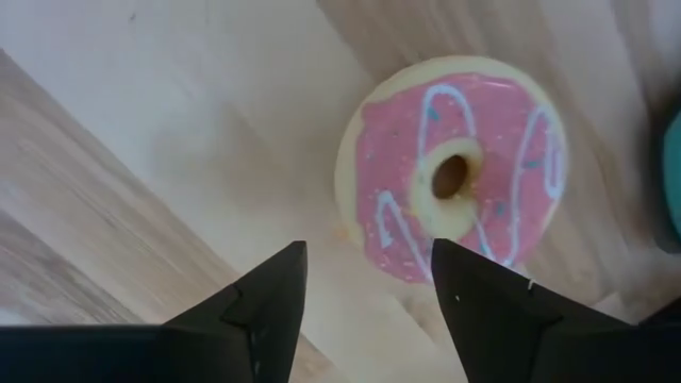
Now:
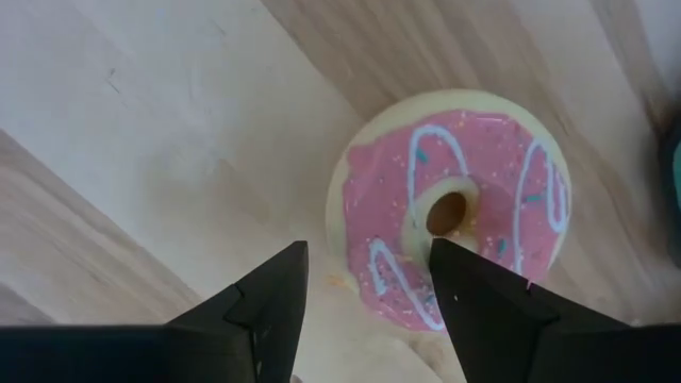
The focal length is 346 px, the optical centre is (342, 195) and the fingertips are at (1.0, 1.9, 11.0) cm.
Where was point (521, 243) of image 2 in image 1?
[518, 205]
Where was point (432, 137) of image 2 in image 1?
[444, 97]
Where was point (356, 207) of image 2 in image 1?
[368, 159]
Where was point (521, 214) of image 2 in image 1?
[521, 178]
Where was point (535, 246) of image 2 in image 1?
[531, 210]
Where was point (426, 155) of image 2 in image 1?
[437, 114]
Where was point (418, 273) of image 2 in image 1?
[422, 227]
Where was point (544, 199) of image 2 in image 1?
[542, 165]
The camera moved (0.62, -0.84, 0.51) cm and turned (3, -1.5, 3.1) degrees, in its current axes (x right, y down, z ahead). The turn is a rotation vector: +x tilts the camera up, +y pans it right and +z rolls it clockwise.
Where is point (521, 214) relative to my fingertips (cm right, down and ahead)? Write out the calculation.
In image 1: (521, 178)
Lens distortion: small
With the camera's turn undone = (521, 178) rotated by (-3, 1.5, -3.1) degrees = (532, 186)
Shift in y = 186 - 214 = -28 px
Pixels from centre = 186 - 195 = -9 px
Depth = (focal length * move down - pixels from centre * move ahead) / shift = (346 * (-0.84) - (-9) * 0.51) / (-28) = (-290.64 - (-4.59)) / (-28) = -286.05 / (-28) = 10.2 cm
Right of the camera = (x - centre x) * depth / focal length = (521 - 342) * 10.2 / 346 = 5.3 cm
Down from the camera = (y - centre y) * depth / focal length = (214 - 195) * 10.2 / 346 = 0.6 cm
From the fingertips = (right, down, depth) - fingertips = (5.3, 0.6, 10.2) - (1.0, 1.9, 11.0) = (4.3, -1.3, -0.8) cm
Would the fingertips close on that exact spot? maybe
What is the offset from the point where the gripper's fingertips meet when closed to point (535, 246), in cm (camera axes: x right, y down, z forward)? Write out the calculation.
In image 1: (531, 210)
Lens distortion: small
With the camera's turn undone = (531, 210) rotated by (-3, 1.5, -3.1) degrees = (545, 218)
Shift in y = 218 - 246 = -28 px
Pixels from centre = 218 - 195 = 23 px
Depth = (focal length * move down - pixels from centre * move ahead) / shift = (346 * (-0.84) - 23 * 0.51) / (-28) = (-290.64 - 11.73) / (-28) = -302.37 / (-28) = 10.8 cm
Right of the camera = (x - centre x) * depth / focal length = (535 - 342) * 10.8 / 346 = 6.0 cm
Down from the camera = (y - centre y) * depth / focal length = (246 - 195) * 10.8 / 346 = 1.6 cm
From the fingertips = (right, down, depth) - fingertips = (6.0, 1.6, 10.8) - (1.0, 1.9, 11.0) = (5.0, -0.3, -0.2) cm
Would the fingertips close on that exact spot? no
